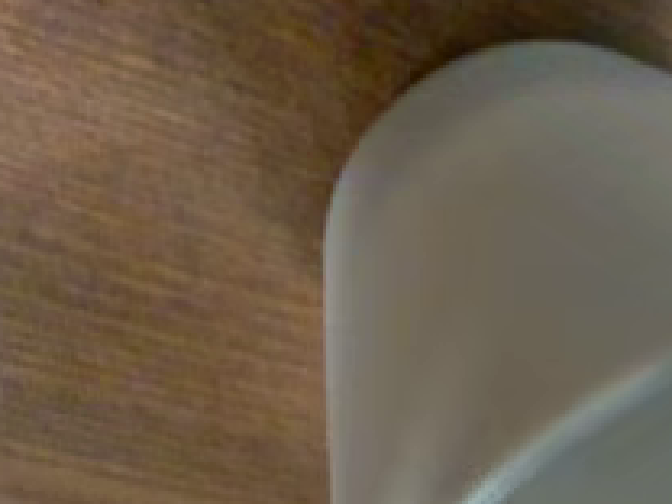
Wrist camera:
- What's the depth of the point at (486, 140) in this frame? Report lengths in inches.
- Roughly 4.7 in.
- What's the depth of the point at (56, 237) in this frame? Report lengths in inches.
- Roughly 6.1 in.
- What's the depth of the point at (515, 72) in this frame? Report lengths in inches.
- Roughly 5.3 in.
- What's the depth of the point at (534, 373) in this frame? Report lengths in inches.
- Roughly 3.1 in.
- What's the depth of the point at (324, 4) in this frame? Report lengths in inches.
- Roughly 5.6 in.
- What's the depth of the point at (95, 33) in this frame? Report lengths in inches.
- Roughly 5.5 in.
